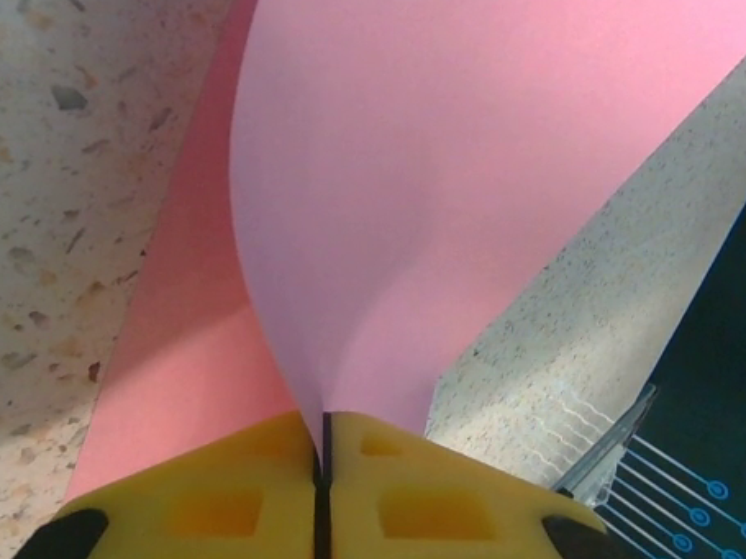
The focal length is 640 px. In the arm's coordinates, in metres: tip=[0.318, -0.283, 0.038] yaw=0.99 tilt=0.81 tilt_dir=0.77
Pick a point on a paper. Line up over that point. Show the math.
Paper: pixel (497, 110)
Going straight down, the gripper lands at: (221, 351)
Offset right in the picture ≈ 0.064 m
Offset up in the picture ≈ 0.024 m
Picture right, in the arm's axes = (cos(yaw), sin(yaw)) = (cos(0.99), sin(0.99)) = (0.549, 0.836)
Picture up, in the arm's axes = (-sin(yaw), cos(yaw)) = (-0.836, 0.549)
Move = offset right * picture right + offset up * picture up = 0.064 * (0.549, 0.836) + 0.024 * (-0.836, 0.549) = (0.015, 0.067) m
Target = tip + move = (0.318, -0.283) + (0.015, 0.067) = (0.333, -0.216) m
Distance to move = sqrt(0.015^2 + 0.067^2) = 0.069 m
Lined up before the move (within 0.02 m)? 0.069 >= 0.02, so no
